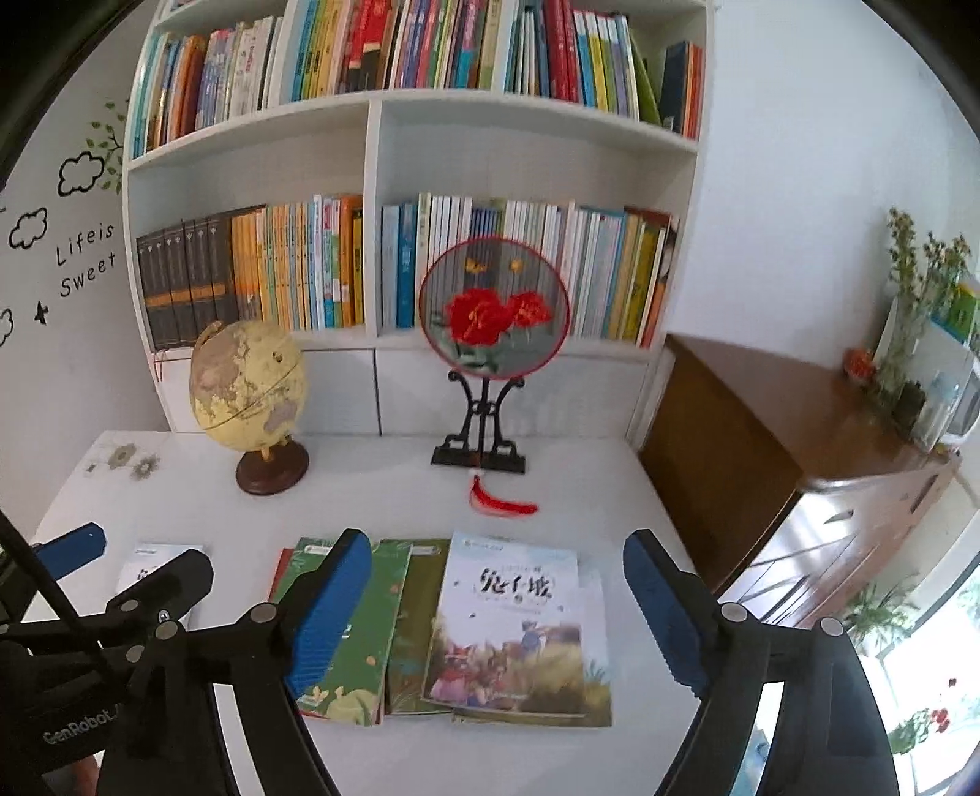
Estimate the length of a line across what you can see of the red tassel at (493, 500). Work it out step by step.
Real span ≈ 9.2 cm
Edge pixels: (471, 489), (524, 516)
Span in the image = sqrt((524 - 471)^2 + (516 - 489)^2) = 59 px
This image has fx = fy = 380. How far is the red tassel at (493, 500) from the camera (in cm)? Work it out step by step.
Distance = focal length * real span / span in the image = 380 * 9.2 / 59 = 59.3 cm
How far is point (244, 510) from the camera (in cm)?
48.9
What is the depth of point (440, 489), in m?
0.59
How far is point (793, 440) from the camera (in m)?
0.36
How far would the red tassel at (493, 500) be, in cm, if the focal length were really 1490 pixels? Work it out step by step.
Distance = focal length * real span / span in the image = 1490 * 9.2 / 59 = 232.3 cm
